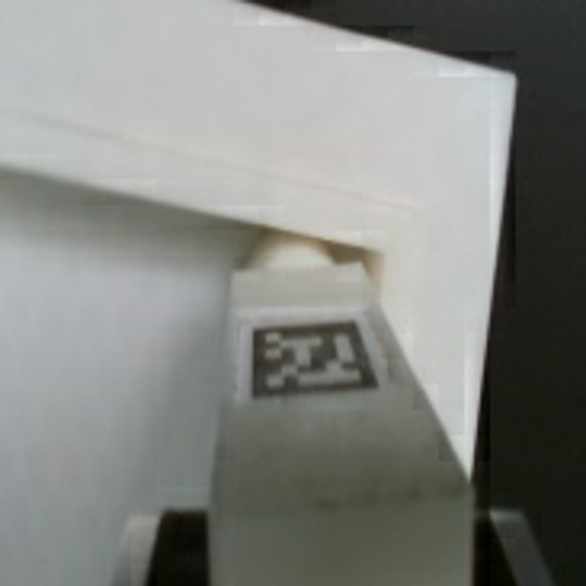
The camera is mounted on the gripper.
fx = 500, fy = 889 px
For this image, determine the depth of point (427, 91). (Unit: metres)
0.113 metres
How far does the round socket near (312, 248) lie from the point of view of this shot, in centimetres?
11.9 centimetres
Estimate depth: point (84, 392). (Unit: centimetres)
14.6 centimetres
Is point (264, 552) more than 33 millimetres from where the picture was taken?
yes
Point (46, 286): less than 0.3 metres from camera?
yes
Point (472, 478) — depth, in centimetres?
15.7 centimetres
